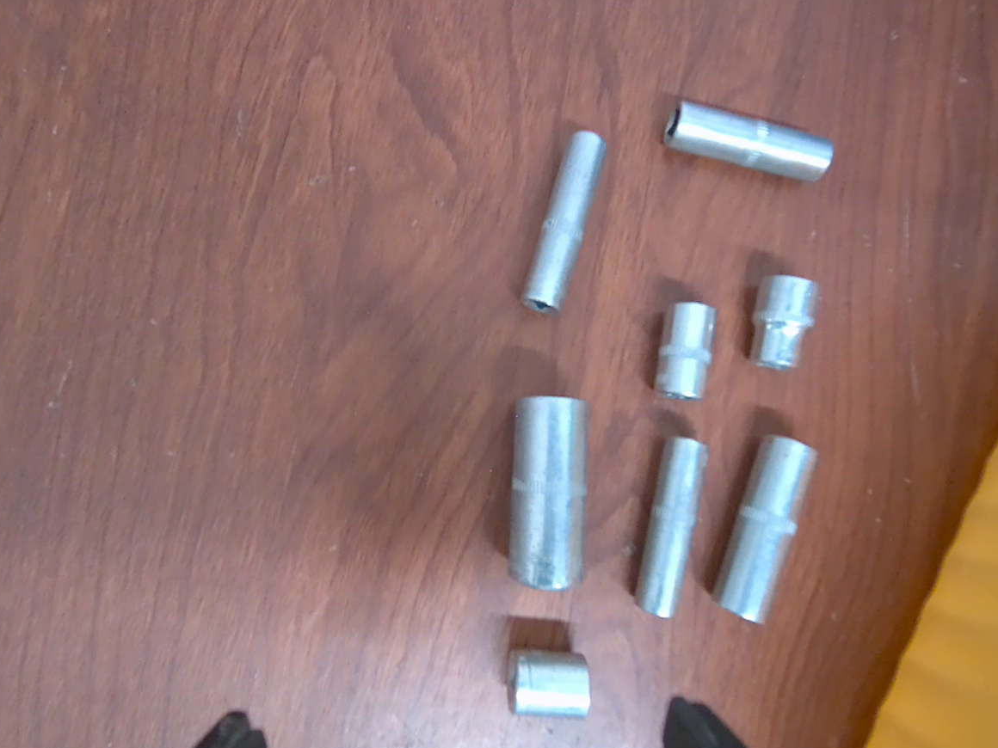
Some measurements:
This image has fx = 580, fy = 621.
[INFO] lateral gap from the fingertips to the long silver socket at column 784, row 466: right by 3.4 in
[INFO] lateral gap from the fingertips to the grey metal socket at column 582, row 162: right by 1.2 in
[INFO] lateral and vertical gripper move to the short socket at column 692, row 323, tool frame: right by 2.4 in / up by 1.2 in
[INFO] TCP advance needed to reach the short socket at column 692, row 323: 3.5 in
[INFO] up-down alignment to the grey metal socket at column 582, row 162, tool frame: up by 2.7 in
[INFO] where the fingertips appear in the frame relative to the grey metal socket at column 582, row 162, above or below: below
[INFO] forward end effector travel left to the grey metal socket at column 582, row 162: 4.3 in
